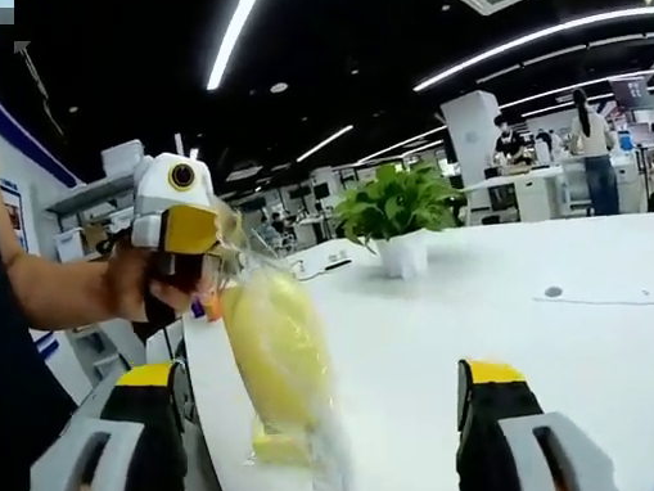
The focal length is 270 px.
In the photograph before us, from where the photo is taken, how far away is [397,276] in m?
0.806

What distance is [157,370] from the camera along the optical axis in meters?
0.082

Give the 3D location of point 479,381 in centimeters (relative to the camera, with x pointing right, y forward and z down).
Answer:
(5.7, 7.9, 5.0)

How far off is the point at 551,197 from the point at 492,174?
198.6 cm

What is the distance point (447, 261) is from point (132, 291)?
81.3 centimetres

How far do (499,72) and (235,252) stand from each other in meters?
5.666

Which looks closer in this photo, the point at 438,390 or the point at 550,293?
the point at 438,390

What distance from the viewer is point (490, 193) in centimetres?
353.5

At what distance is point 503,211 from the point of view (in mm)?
3438

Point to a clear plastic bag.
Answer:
(276, 355)

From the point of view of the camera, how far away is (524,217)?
2445mm

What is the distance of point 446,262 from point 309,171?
554.1 cm

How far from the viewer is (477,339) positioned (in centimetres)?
37.6

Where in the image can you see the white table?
[589, 368]

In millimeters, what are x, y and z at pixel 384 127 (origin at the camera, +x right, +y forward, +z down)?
(1296, 5543, -2616)

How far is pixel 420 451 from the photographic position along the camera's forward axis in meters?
0.215

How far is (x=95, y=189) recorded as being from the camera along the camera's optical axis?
172.3 cm

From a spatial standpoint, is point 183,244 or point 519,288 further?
point 519,288

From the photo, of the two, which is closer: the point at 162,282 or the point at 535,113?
the point at 162,282

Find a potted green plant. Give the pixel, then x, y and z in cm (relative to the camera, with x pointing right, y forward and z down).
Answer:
(396, 219), at (18.9, 71.8, -7.2)
